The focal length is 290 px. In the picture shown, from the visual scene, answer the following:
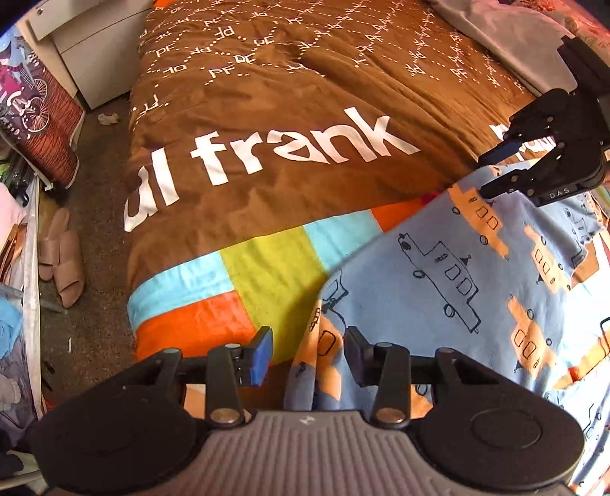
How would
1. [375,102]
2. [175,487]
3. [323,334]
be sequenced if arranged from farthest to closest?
1. [375,102]
2. [323,334]
3. [175,487]

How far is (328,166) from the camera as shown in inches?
9.29

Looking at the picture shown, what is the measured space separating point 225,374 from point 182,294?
12.6 centimetres

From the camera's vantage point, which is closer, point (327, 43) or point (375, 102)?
point (375, 102)

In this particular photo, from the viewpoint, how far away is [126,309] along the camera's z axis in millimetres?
581

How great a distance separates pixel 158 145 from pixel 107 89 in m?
1.055

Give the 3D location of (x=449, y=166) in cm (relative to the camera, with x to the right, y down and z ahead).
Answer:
(14.9, -10.4, 26.2)

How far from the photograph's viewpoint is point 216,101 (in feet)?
0.818

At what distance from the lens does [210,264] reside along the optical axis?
19.3 cm

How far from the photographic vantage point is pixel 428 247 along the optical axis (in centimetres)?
22.0

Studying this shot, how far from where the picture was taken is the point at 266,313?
0.189 m

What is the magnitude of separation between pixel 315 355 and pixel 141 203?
0.600 feet

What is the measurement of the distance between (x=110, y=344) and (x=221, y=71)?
638 mm

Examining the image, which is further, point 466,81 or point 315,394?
point 466,81

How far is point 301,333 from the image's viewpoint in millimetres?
188

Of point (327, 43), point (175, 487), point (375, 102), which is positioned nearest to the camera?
point (175, 487)

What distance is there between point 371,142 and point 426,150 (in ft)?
0.205

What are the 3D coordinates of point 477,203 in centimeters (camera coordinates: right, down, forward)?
(17.0, -6.2, 24.4)

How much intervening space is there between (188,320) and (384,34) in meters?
0.549

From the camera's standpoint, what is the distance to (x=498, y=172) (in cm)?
25.7

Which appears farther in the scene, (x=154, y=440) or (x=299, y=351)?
(x=299, y=351)

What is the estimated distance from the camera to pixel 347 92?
0.285 meters

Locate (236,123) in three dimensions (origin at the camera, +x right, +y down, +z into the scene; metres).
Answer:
(-0.068, -0.134, 0.239)
